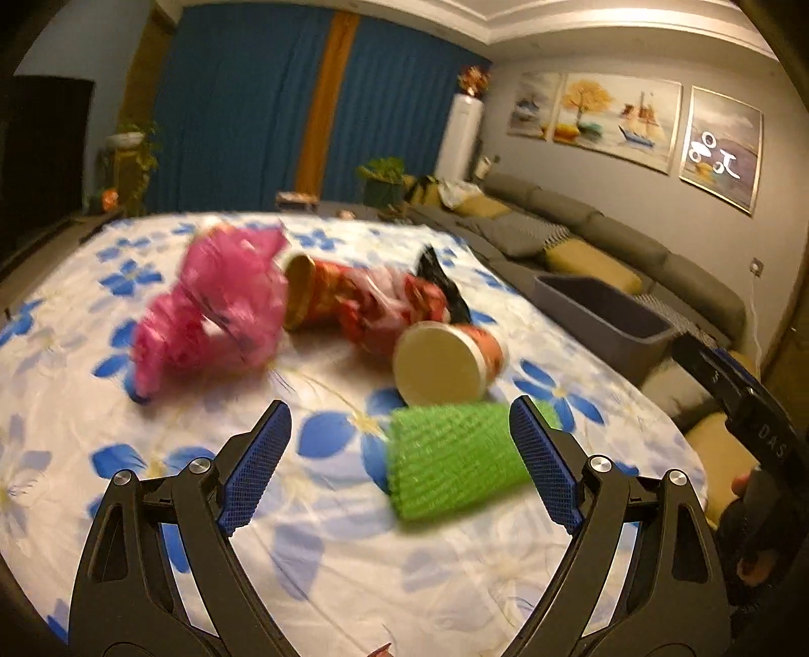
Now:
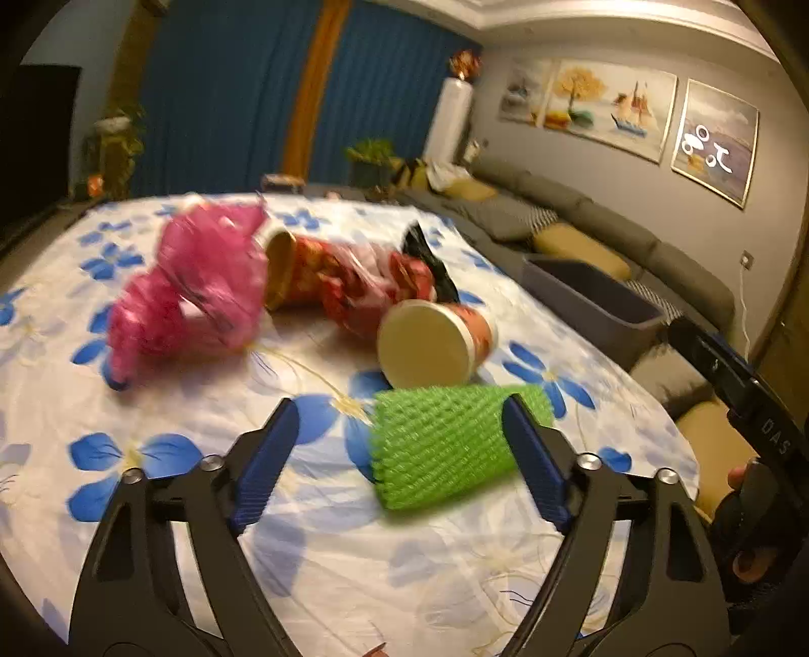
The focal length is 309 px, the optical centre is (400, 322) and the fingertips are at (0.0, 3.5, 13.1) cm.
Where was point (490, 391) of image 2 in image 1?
[500, 408]
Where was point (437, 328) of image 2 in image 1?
[449, 349]
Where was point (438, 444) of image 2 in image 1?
[450, 459]
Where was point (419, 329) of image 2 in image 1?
[433, 350]
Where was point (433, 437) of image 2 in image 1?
[445, 452]
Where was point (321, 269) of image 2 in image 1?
[339, 292]
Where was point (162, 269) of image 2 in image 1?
[185, 290]
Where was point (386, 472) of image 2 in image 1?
[401, 484]
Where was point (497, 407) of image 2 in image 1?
[507, 424]
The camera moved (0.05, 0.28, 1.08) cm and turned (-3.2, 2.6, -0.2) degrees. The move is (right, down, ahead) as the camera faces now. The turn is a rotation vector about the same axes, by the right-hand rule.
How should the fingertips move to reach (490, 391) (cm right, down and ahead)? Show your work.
Match in image 1: (500, 408)
Lens distortion: small
Without the rotation = (500, 408) rotated by (3.2, -2.6, 0.2) degrees = (483, 389)
Parallax in x = 483 - 490 = -7 px, too small to triangulate
Depth ≈ 17.2 cm
Right of the camera ≈ 5.2 cm
Down from the camera ≈ 4.0 cm
Offset = (right, down, depth) - fingertips = (5.2, 4.0, 17.2) - (0.0, 3.5, 13.1) = (5.2, 0.5, 4.1) cm
If I closed now, would that point be between the fingertips? no
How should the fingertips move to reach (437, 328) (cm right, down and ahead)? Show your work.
Match in image 1: (449, 349)
Lens distortion: small
Without the rotation = (449, 349) rotated by (3.2, -2.6, 0.2) degrees = (435, 332)
Parallax in y = 332 - 328 = 4 px, too small to triangulate
Depth ≈ 19.5 cm
Right of the camera = (x - centre x) × depth / focal length = (437 - 400) × 19.5 / 309 = 2.3 cm
Down from the camera = (y - centre y) × depth / focal length = (328 - 322) × 19.5 / 309 = 0.4 cm
Offset = (right, down, depth) - fingertips = (2.3, 0.4, 19.5) - (0.0, 3.5, 13.1) = (2.3, -3.1, 6.4) cm
If I closed now, would that point be between the fingertips? no
